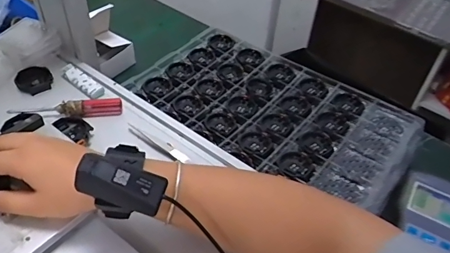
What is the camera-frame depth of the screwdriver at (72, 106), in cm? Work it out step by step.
Edges: (7, 113), (122, 106)
True size across the line of sight ~ 15.0 cm
Size in pixels = sqrt((122 - 7)**2 + (113 - 106)**2) = 115 px
Focal length ~ 400 px
Distance from the camera = focal length * true size / size in pixels = 400 * 15.0 / 115 = 52.2 cm
